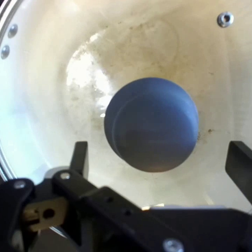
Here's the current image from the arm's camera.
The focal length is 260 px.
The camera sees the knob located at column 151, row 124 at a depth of 7 inches.
